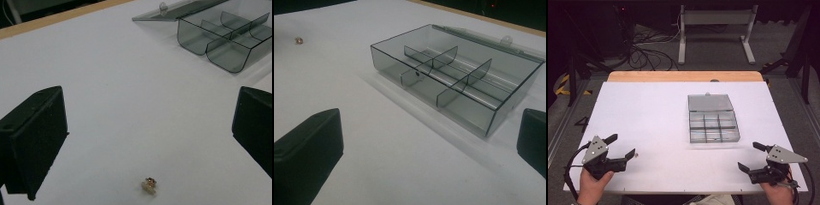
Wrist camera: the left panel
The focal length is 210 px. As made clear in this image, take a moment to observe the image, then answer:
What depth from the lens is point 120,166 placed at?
0.653 ft

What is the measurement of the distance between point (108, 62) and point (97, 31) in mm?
111

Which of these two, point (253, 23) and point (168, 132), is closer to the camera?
point (168, 132)

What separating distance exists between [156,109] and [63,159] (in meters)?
0.118

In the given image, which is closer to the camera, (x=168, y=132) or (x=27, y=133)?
(x=27, y=133)

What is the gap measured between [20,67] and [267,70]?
37.7cm

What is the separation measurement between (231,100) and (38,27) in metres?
0.406

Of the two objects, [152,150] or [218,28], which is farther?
[218,28]

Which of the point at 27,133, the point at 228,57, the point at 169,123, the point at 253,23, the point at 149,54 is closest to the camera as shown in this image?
the point at 27,133

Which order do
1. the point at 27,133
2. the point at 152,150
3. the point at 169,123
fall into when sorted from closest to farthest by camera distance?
the point at 27,133 < the point at 152,150 < the point at 169,123

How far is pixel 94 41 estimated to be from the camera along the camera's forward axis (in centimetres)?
38.1

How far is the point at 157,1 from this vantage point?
51.4 cm

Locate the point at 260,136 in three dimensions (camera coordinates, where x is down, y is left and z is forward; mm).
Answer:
(14, -52, 86)

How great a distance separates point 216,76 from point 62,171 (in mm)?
235

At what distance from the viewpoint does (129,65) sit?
0.323 metres

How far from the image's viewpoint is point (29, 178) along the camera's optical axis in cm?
7.1

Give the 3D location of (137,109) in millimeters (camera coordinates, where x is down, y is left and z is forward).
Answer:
(9, -1, 254)

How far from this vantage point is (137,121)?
240 mm

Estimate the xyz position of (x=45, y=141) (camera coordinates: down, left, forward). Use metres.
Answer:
(0.015, 0.036, 0.081)

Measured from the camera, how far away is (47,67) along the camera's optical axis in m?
0.325

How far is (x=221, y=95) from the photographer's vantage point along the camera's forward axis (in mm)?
269

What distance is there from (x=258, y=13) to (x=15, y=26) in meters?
0.500

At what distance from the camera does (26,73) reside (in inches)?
12.41
